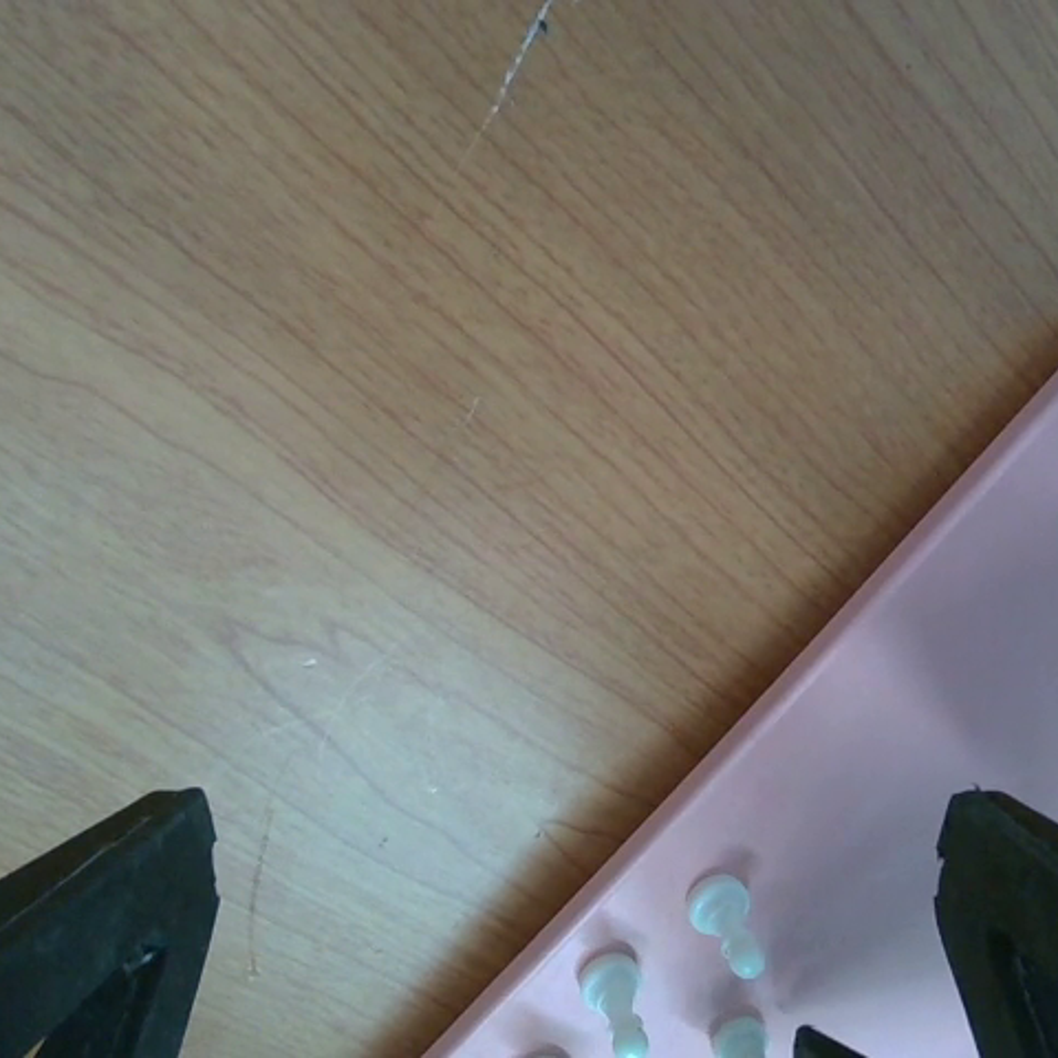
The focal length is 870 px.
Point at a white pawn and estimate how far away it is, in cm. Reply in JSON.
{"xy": [719, 902], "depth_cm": 20.9}
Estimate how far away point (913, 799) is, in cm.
22.1
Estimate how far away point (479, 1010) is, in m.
0.204
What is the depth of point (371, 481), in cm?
16.6
